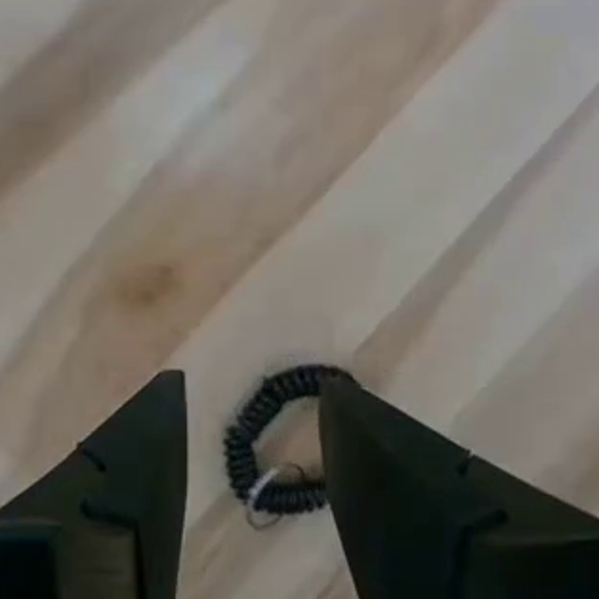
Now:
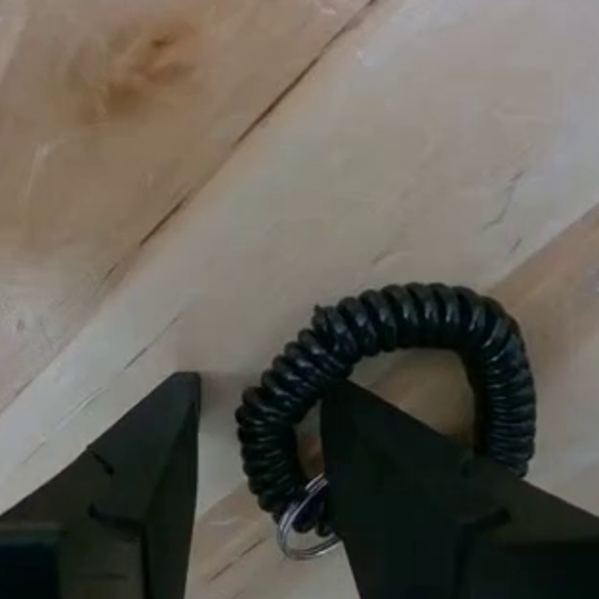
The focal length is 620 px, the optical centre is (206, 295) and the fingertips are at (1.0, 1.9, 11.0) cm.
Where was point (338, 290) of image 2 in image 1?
[273, 371]
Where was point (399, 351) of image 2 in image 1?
[300, 404]
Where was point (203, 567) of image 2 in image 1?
[191, 564]
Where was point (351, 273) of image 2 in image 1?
[279, 363]
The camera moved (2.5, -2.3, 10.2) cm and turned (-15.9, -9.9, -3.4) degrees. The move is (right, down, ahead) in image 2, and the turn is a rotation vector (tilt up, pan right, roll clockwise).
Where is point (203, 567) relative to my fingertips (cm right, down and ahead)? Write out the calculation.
Match in image 1: (191, 564)
Lens distortion: small
Without the rotation = (191, 564) rotated by (15.9, 9.9, 3.4) degrees = (286, 380)
Shift in y = 380 - 567 = -187 px
Pixels from centre = 380 - 295 = 85 px
Depth = (focal length · move down - pixels from centre · move ahead) / shift = (620 · (-2.3) - 85 · 10.2) / (-187) = (-1426 - 867) / (-187) = -2293 / (-187) = 12.3 cm
Right of the camera = (x - centre x) · depth / focal length = (203 - 206) · 12.3 / 620 = -0.1 cm
Down from the camera = (y - centre y) · depth / focal length = (567 - 295) · 12.3 / 620 = 5.4 cm
From the fingertips = (right, down, depth) - fingertips = (-0.1, 5.4, 12.3) - (1.0, 1.9, 11.0) = (-1.1, 3.5, 1.3) cm
If I closed now, would that point be between the fingertips? no
